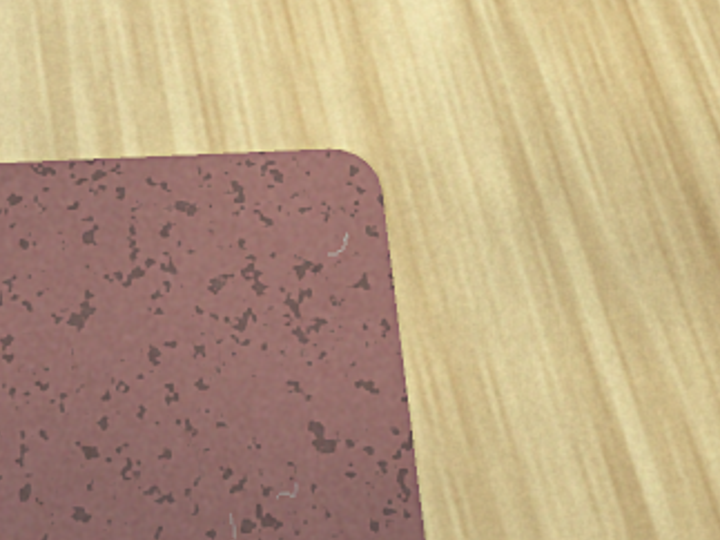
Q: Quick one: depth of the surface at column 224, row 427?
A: Approx. 7.4in.
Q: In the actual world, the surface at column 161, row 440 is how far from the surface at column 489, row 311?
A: Approx. 3.0in.
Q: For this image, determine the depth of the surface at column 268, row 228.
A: Approx. 8.0in.
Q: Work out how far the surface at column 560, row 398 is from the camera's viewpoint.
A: Approx. 7.9in.
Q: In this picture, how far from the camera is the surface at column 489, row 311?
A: Approx. 8.1in.
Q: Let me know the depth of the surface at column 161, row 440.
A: Approx. 7.2in.
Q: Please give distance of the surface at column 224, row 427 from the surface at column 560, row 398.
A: Approx. 2.8in.
